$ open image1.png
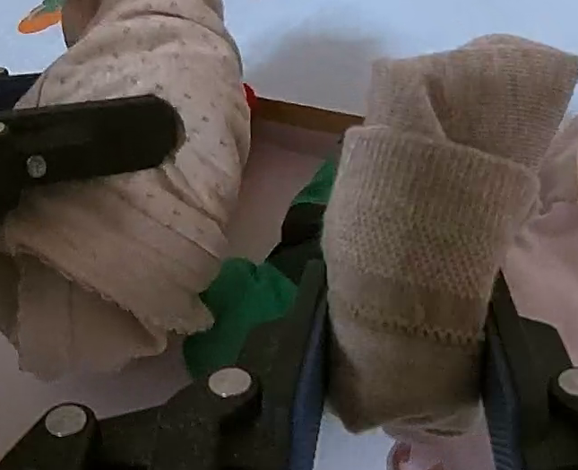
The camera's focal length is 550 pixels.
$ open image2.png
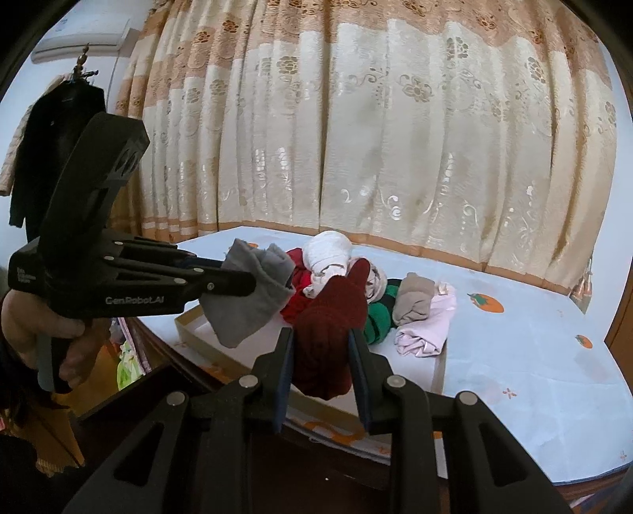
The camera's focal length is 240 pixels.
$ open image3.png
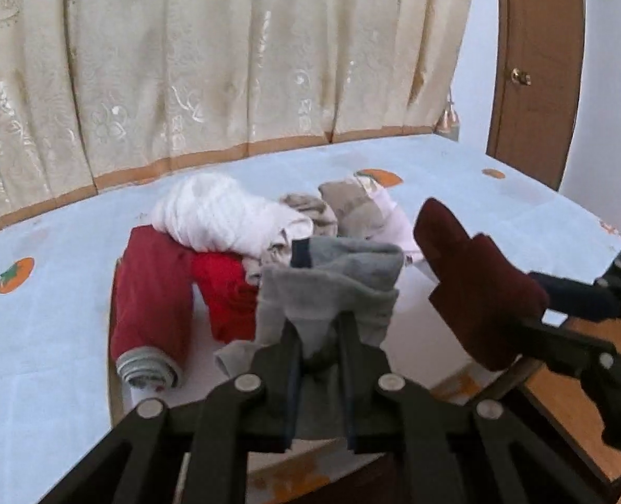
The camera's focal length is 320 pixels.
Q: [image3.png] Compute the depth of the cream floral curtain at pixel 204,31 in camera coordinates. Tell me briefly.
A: It's roughly 434mm from the lens.
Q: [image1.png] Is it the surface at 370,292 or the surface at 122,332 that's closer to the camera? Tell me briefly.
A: That would be the surface at 370,292.
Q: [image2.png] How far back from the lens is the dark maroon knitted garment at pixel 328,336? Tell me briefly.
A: 113mm.
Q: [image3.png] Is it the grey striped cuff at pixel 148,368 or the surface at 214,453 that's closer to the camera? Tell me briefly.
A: The surface at 214,453, by the look of it.
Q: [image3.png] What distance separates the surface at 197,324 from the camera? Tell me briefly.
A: It's about 272mm away.
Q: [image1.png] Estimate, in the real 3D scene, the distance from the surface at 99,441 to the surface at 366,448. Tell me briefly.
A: approx 127mm
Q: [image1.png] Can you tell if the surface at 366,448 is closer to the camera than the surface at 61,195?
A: No
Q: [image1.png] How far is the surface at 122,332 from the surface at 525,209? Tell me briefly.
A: It's about 101mm.
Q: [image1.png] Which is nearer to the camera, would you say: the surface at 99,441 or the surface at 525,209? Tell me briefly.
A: The nearer one is the surface at 99,441.
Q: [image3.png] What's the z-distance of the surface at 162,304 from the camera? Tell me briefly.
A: Estimated at 221mm.
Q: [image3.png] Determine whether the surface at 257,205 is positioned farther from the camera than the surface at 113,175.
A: No
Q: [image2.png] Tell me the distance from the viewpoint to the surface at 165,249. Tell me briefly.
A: 160mm, roughly.
